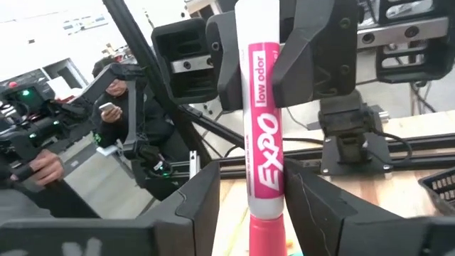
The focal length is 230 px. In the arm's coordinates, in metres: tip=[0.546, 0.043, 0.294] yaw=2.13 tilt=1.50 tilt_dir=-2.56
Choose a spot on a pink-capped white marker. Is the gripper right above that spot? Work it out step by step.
Pink-capped white marker: pixel (263, 143)
Spot straight below the gripper: (250, 168)
Error right in the picture ≈ 0.010 m
Error up in the picture ≈ -0.007 m, ignoring height (the point only appears above the landing spot because of the viewpoint)
Picture right, in the arm's axes = (cos(yaw), sin(yaw)) = (cos(2.13), sin(2.13)) = (-0.531, 0.848)
Picture up, in the arm's axes = (-sin(yaw), cos(yaw)) = (-0.848, -0.531)
Move = error right · picture right + error up · picture up = 0.010 · (-0.531, 0.848) + (-0.007) · (-0.848, -0.531) = (0.001, 0.012) m
New position = tip + move = (0.546, 0.043) + (0.001, 0.012) = (0.547, 0.055) m
Distance to move = √(0.001² + 0.012²) = 0.012 m
Lined up (within 0.02 m)? 0.012 < 0.02, so yes
